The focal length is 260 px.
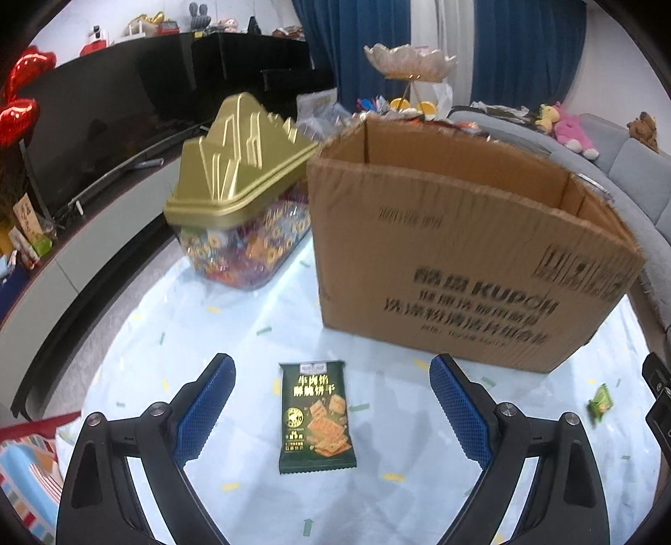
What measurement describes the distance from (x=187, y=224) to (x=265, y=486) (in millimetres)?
241

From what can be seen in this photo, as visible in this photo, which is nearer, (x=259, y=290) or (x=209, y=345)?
(x=209, y=345)

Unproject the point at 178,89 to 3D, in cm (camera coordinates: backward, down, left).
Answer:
(-103.5, -121.6, 96.1)

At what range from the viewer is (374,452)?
0.500 feet

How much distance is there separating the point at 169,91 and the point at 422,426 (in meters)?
1.857

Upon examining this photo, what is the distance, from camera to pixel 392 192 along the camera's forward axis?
118 mm

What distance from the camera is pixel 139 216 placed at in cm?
86.3

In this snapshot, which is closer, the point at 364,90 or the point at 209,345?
the point at 209,345

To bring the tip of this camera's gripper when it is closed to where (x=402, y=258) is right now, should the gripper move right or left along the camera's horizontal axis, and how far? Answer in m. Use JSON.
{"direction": "right", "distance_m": 0.040}

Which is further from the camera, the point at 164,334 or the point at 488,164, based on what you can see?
the point at 164,334

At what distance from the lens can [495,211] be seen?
10.2 cm

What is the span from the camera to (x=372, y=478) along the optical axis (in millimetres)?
139

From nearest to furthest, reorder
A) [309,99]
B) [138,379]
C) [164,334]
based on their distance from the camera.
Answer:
[138,379] < [164,334] < [309,99]

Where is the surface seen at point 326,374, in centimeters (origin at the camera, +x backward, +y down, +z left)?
(-18.7, 6.8, 0.5)

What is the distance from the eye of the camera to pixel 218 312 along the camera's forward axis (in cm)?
24.9

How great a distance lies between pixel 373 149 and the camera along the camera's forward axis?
0.233 m

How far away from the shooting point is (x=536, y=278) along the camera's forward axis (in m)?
0.115

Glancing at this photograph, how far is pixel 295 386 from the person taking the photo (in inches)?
7.10

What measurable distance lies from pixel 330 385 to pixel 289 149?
0.251 m

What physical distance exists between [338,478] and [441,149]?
28.9 centimetres

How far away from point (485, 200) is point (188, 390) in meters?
0.148

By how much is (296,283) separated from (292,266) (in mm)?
29

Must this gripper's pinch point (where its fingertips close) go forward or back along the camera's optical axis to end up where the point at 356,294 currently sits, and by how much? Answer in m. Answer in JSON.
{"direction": "forward", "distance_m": 0.051}

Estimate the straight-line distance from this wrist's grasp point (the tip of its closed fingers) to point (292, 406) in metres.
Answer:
0.072

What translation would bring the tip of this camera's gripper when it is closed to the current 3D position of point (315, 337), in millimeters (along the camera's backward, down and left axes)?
(-94, 11, 15)

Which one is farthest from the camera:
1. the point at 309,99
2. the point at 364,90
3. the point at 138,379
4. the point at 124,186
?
the point at 364,90

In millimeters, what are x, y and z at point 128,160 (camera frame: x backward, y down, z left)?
(-878, -625, 1025)
